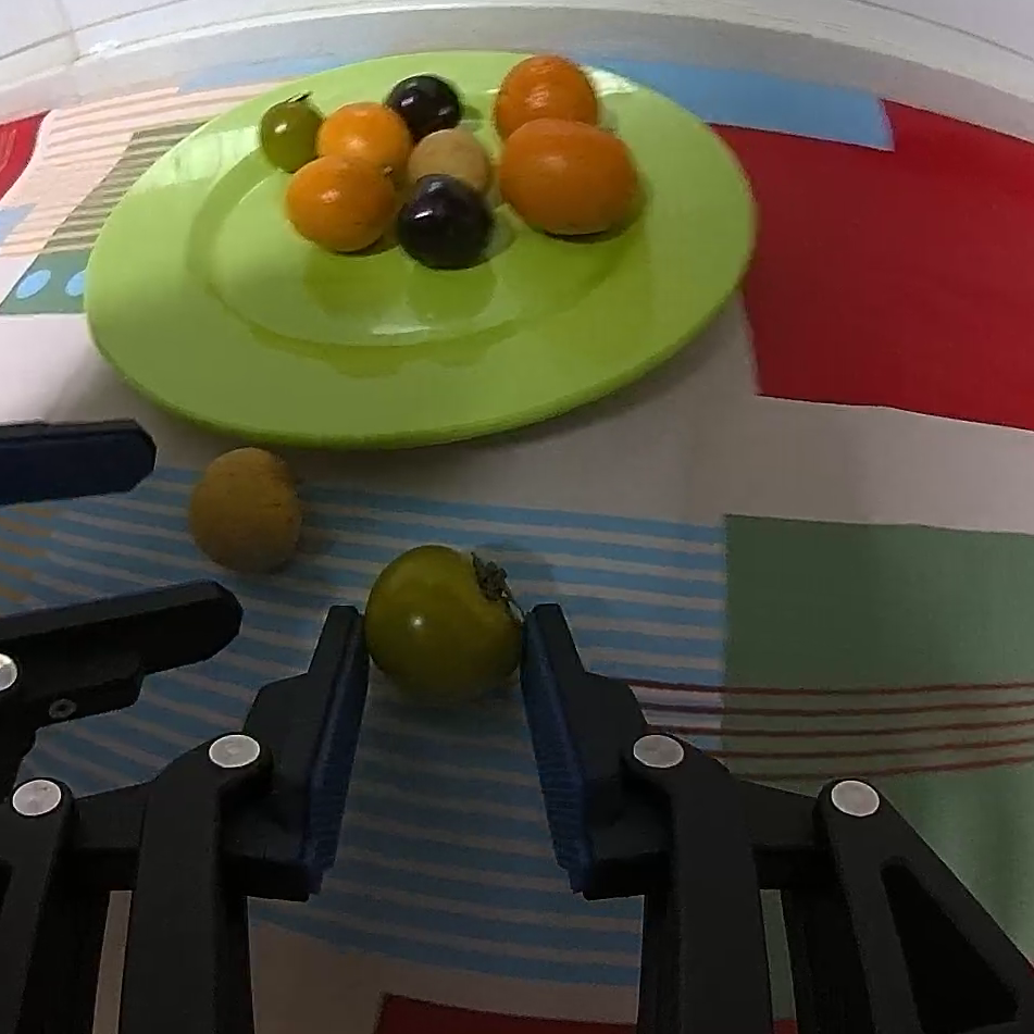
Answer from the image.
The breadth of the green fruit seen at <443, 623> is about 2.7 centimetres.
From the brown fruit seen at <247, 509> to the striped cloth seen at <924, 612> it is 15.2 centimetres.
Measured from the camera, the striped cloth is 12.0 centimetres away.
